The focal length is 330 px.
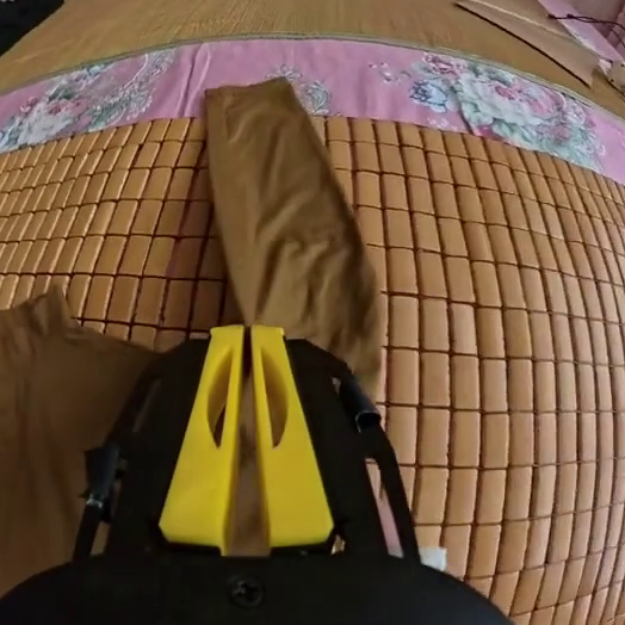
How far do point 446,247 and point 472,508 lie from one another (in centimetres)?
19.4

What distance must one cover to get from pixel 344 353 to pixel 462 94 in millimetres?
361

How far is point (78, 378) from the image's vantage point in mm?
209

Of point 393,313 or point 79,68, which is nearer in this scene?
point 393,313

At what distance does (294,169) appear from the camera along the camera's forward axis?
283 millimetres

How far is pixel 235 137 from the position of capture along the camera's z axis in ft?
0.975

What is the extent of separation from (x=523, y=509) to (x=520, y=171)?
31.0 centimetres

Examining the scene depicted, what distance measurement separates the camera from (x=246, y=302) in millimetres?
235

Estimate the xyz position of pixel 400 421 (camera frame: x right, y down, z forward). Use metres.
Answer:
(0.060, 0.071, 0.213)

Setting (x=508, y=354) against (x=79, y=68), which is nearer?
(x=508, y=354)

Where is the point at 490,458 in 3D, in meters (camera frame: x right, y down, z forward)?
(0.128, 0.098, 0.206)

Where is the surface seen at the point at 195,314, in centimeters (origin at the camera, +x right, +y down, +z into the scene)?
(-8.5, 0.1, 23.3)

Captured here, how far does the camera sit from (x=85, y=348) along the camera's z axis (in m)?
0.218

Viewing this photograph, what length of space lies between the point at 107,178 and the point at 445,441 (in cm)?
37.7

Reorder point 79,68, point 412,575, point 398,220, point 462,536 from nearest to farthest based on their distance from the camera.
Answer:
point 412,575 → point 462,536 → point 398,220 → point 79,68

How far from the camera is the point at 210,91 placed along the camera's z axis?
32.7 centimetres

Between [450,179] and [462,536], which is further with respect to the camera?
[450,179]

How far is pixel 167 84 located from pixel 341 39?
24.7 cm

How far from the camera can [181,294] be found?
0.238 meters

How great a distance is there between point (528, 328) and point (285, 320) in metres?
0.193

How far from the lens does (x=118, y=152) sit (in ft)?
0.961

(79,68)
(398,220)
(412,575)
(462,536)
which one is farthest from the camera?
(79,68)

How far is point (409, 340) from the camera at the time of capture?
9.17 inches
